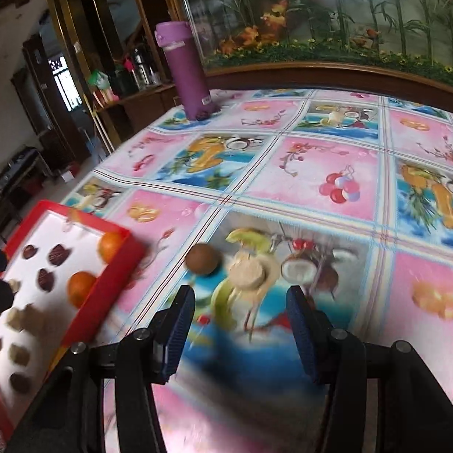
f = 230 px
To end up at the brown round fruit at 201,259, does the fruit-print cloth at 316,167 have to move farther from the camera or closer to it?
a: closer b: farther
a
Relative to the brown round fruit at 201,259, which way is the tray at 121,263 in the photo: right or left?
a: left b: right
a
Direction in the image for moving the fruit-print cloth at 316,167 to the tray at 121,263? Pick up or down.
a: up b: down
b
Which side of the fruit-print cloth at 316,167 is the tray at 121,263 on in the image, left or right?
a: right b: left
b
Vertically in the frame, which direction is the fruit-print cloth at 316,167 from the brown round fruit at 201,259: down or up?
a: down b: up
b
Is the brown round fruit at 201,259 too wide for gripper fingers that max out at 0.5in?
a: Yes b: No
a
